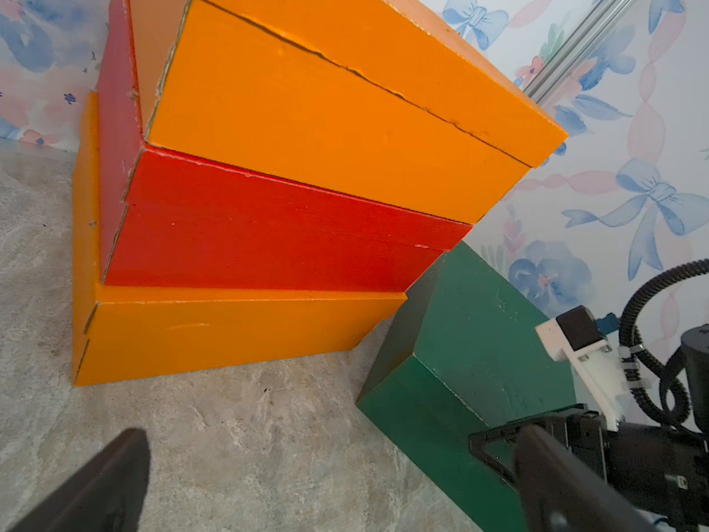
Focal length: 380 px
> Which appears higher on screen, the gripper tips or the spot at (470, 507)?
the gripper tips
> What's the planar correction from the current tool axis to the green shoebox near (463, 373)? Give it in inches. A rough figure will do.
6 inches to the right, then 10 inches down
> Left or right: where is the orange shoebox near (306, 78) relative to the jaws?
left
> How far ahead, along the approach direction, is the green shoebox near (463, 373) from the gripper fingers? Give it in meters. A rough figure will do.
0.26 meters
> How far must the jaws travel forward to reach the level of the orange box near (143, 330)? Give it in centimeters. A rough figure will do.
17 centimeters
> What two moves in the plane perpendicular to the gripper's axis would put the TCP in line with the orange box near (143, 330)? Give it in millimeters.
152 millimeters to the left, then 118 millimeters down
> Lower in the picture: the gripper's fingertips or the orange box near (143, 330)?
the gripper's fingertips
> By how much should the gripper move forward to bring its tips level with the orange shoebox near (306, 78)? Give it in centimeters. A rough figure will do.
16 centimeters
